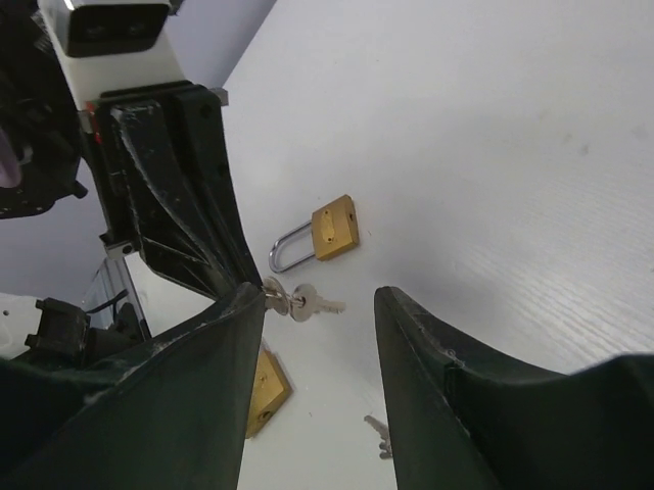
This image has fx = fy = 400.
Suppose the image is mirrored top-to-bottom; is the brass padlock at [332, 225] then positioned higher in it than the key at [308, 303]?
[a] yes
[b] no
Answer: b
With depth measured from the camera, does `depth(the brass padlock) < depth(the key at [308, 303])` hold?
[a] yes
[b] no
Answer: b
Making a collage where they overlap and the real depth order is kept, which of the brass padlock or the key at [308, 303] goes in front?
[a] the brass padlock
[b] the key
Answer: b
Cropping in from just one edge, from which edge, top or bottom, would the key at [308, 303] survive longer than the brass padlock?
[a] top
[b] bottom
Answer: a
